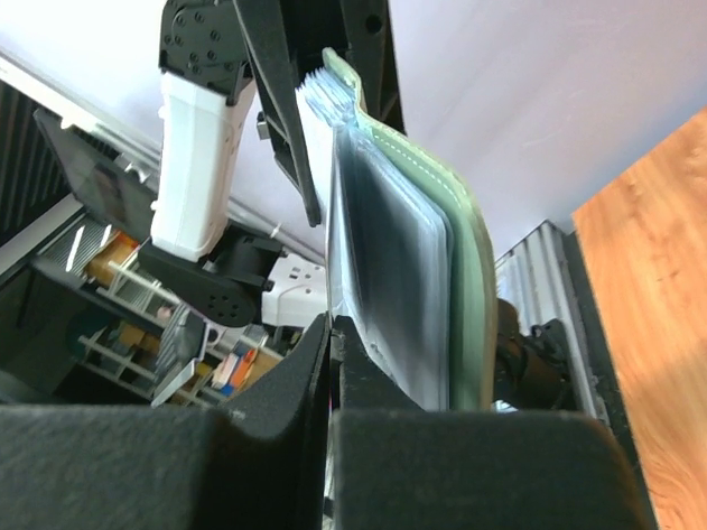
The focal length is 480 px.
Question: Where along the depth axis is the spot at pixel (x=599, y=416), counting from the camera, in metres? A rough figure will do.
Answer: 0.47

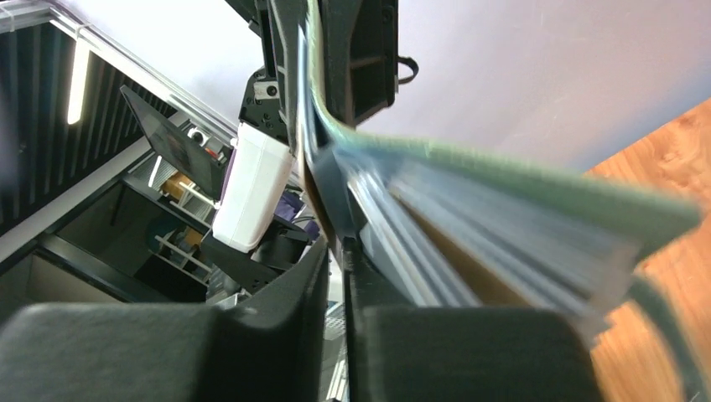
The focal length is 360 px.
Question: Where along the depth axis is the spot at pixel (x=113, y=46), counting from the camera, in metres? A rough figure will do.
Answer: 0.69

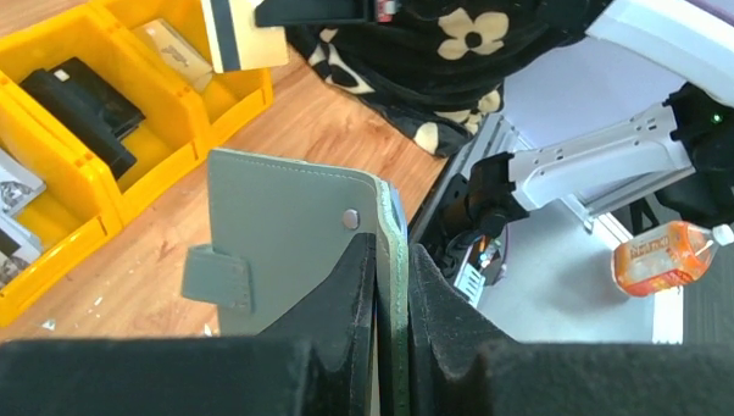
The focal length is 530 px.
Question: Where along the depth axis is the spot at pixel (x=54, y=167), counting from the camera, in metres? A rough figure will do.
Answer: 0.46

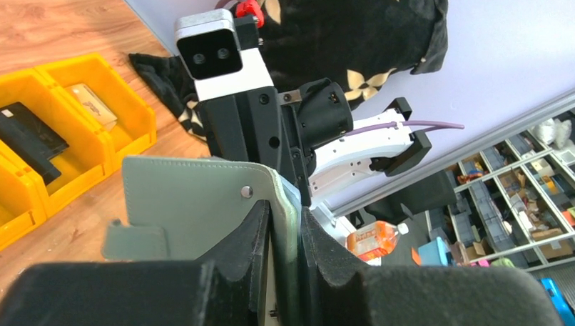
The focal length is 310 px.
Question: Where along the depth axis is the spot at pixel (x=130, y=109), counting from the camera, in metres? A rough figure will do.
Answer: 0.57

